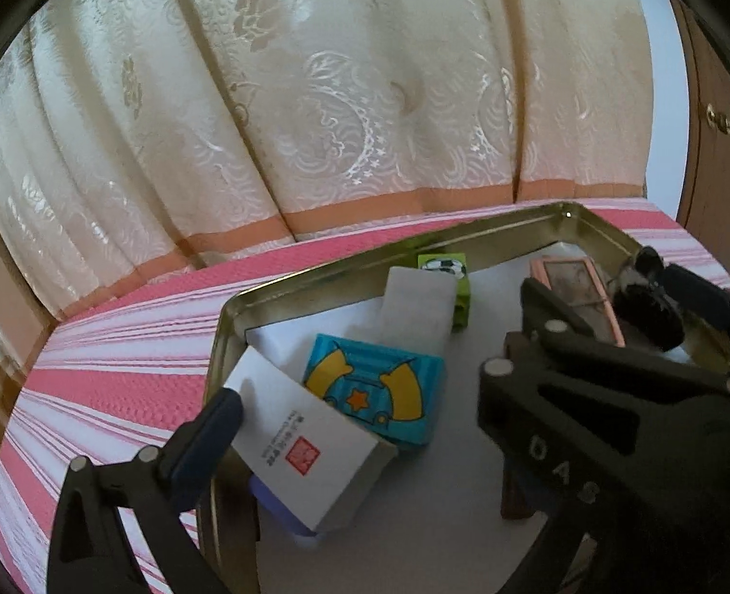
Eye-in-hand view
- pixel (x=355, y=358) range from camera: 13.2 centimeters
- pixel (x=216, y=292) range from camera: 28.9 centimeters
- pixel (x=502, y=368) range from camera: 6.7 centimeters
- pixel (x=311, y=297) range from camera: 20.0 centimeters
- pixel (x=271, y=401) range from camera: 10.5 centimeters
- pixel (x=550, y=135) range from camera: 23.8 centimeters
